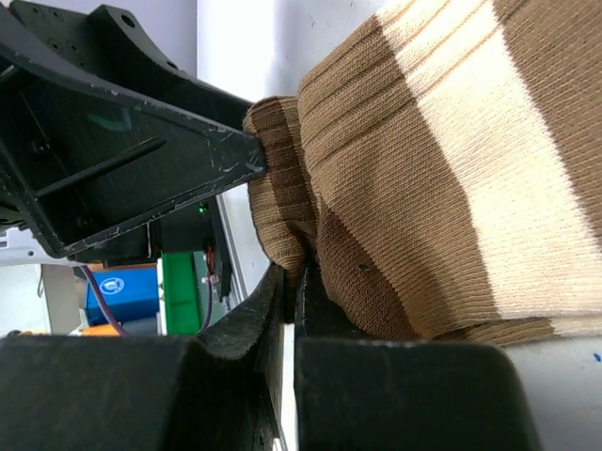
which one closer to camera, pixel [164, 222] or pixel [416, 237]? Reply in plain English. The nearer to the camera, of pixel [164, 222] and pixel [416, 237], is pixel [416, 237].
Work out which of pixel [221, 253] and the striped sock seen at [423, 188] is closer to the camera. Reply in plain English. Of the striped sock seen at [423, 188] and pixel [221, 253], the one nearer the lens is the striped sock seen at [423, 188].
How far does pixel [352, 230] lie from the point of view of this shot? Reply in plain English. In camera coordinates, pixel [352, 230] has a depth of 9.7 centimeters.
Is pixel [500, 222] located more distant from the camera compared to pixel [83, 262]? Write 1 for yes and 0 for no. 0
